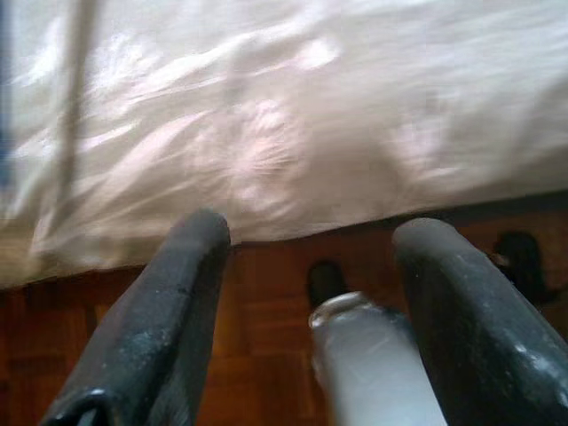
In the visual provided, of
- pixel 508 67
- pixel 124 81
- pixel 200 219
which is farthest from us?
pixel 124 81

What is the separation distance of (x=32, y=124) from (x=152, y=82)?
10.1 cm

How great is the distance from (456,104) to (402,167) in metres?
0.053

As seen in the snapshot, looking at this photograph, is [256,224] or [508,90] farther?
[256,224]

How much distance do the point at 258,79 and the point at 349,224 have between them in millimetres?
128

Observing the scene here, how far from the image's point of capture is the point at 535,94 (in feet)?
0.728

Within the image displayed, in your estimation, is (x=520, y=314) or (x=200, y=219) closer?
(x=520, y=314)

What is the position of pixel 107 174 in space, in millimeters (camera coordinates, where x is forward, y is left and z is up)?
(270, 135, 32)

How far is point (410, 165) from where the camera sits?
247mm

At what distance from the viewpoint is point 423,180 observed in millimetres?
250

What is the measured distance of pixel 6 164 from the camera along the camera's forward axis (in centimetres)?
27.4

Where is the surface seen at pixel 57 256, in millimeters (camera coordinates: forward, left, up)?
(295, 189, -34)

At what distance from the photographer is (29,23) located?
0.877ft

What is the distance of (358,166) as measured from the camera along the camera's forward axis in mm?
251

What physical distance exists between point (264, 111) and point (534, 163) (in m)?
0.186

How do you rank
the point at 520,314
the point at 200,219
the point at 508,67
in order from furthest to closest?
the point at 508,67 → the point at 200,219 → the point at 520,314

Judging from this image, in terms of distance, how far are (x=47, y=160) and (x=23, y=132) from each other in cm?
2.8

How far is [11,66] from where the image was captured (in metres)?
0.270

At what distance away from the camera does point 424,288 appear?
0.276 feet

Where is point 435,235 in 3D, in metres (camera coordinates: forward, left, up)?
(0.086, -0.037, -0.005)

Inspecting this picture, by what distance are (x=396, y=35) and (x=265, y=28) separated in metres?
0.089

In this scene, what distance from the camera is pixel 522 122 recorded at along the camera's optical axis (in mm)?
226

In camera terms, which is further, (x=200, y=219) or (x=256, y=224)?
(x=256, y=224)
